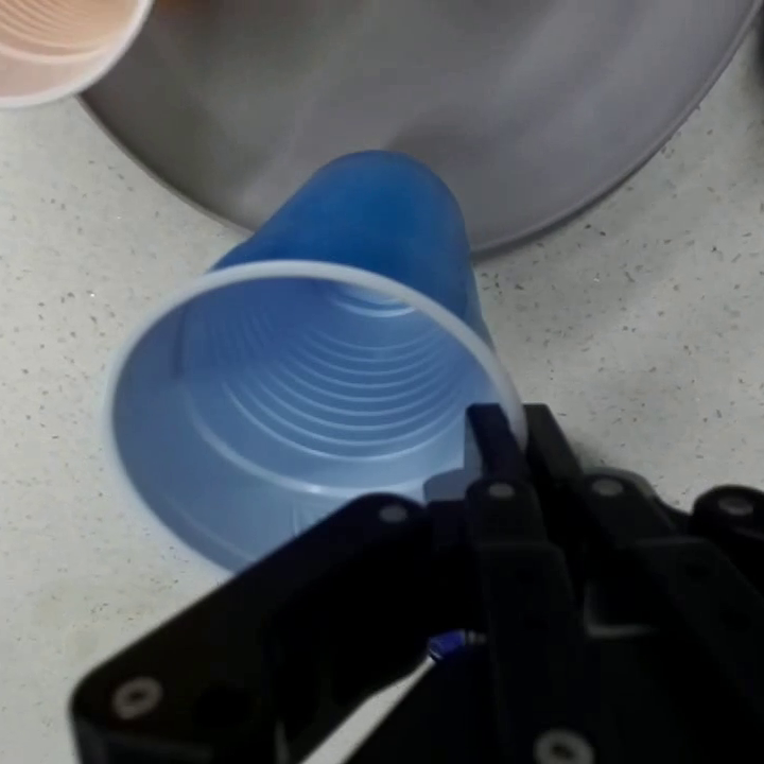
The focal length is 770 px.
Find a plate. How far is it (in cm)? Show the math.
Pixel: (575, 96)
Endpoints: (105, 126), (679, 126)
Apparent size = 679 - 105 = 574 px
True size ≈ 21.4 cm
Depth = focal length · true size / apparent size = 770 · 21.4 / 574 = 28.7 cm
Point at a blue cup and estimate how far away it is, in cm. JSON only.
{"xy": [319, 360], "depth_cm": 23.3}
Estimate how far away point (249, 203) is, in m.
0.310
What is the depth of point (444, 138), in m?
0.298
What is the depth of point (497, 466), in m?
0.135
